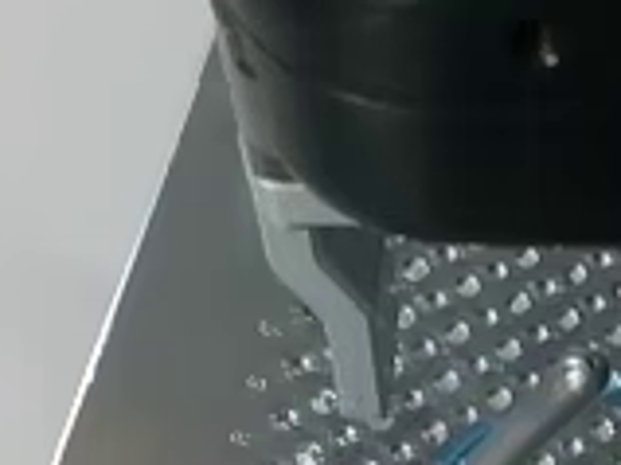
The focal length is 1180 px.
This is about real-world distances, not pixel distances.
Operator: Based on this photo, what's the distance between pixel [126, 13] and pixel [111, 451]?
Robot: 16.9 centimetres
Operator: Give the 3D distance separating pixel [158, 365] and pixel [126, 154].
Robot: 8.0 centimetres
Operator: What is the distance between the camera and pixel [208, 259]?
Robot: 42.0 centimetres
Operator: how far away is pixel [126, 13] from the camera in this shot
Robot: 46.3 centimetres
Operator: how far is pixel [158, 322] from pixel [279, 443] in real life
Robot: 5.7 centimetres
